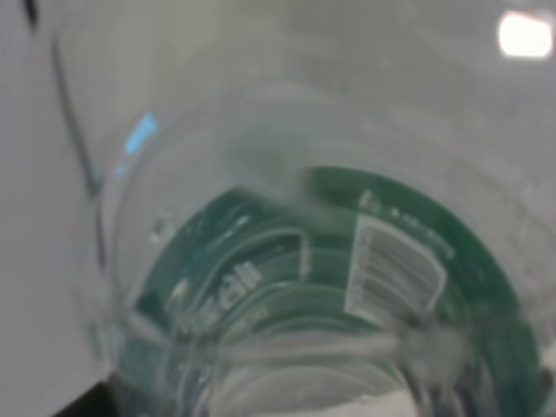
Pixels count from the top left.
Q1. Along the viewing direction, how far away is the surface at 9,230 (inches)? Number only.
A1. 10.6

Q2. How far does the camera sit from the surface at 37,285 (inches)? Number only.
A2. 11.0

Q3. At what distance from the camera does the surface at 41,323 appear (inches)? Number only.
A3. 11.2

Q4. What's the depth to the surface at 42,360 (inches)? Number only.
A4. 11.4

Q5. Distance of the surface at 10,250 from camera < 22 in?
A5. Yes.

Q6. Check whether the distance from the camera to the surface at 53,369 is below 6.9 in.
A6. No.

